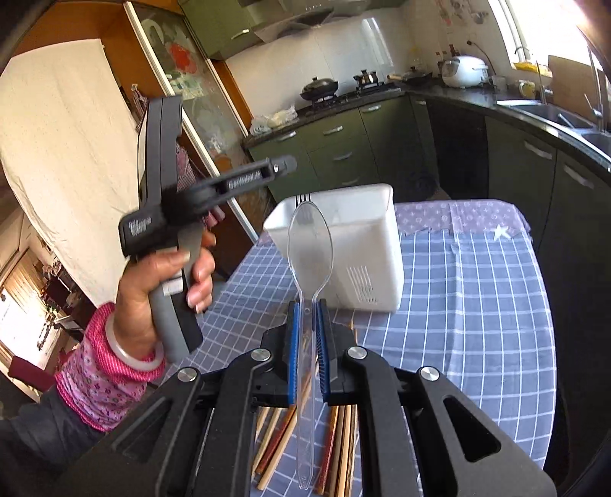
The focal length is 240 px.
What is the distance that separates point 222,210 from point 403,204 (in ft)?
3.85

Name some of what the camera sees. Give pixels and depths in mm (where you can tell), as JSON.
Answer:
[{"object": "table", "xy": [477, 306], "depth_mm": 240}, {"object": "basket", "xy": [367, 245], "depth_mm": 224}, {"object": "clear plastic spoon", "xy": [310, 237]}]

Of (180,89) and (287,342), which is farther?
(180,89)

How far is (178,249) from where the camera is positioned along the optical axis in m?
0.15

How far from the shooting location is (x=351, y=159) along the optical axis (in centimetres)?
168.1

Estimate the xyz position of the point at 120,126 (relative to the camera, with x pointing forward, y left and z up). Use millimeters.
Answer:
(848, 1000, 685)

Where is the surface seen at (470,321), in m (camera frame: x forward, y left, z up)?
(0.233, -0.210, -0.087)

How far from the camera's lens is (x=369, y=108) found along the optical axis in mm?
1400

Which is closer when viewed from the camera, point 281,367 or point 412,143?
point 281,367

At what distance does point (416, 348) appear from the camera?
0.803ft

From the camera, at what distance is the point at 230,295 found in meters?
0.47

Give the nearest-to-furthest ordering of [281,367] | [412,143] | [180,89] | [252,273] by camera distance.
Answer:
[281,367]
[252,273]
[180,89]
[412,143]

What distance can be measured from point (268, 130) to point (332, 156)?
573 millimetres

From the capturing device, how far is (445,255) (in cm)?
32.2

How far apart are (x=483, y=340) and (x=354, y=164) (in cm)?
169.8

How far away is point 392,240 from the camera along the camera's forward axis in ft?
0.74

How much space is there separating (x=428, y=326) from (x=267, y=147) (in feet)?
5.56

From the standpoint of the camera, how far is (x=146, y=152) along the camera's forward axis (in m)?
0.12
